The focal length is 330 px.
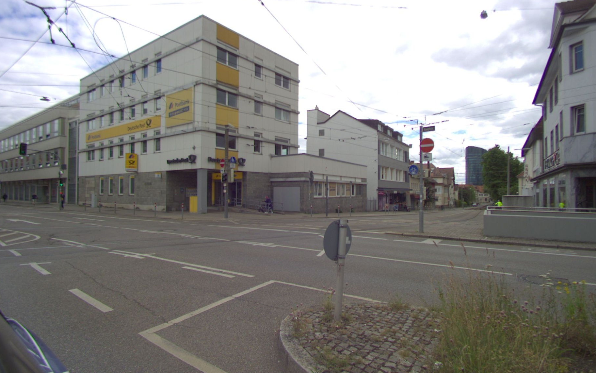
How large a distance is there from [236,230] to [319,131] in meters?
39.7

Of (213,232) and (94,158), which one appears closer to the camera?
(213,232)

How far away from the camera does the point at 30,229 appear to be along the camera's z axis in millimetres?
14929

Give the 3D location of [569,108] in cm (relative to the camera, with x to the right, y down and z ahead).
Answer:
(1325, -369, 1601)

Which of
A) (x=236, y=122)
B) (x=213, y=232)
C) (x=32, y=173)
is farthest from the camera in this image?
(x=32, y=173)

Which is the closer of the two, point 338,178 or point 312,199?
point 312,199

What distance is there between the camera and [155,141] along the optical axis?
29.0 metres

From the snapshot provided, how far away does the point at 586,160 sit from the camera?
1525cm

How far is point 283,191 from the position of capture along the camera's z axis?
99.4ft

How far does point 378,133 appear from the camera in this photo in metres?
46.9

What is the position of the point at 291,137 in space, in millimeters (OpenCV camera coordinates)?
(-638, -4920, 33663)

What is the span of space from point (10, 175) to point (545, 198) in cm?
7900

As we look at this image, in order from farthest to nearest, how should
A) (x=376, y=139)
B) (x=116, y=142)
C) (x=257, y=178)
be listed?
1. (x=376, y=139)
2. (x=116, y=142)
3. (x=257, y=178)

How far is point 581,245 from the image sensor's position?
994 centimetres

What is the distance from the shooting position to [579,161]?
15.6 m

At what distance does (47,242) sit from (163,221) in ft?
33.7

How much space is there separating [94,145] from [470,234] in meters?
39.2

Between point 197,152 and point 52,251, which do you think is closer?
point 52,251

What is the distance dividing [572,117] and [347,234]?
1276cm

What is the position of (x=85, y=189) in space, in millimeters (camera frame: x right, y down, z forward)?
(-25167, 340, 38232)

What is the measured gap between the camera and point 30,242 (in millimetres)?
10139

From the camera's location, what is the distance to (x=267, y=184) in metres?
30.8

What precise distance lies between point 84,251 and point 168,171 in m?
19.9
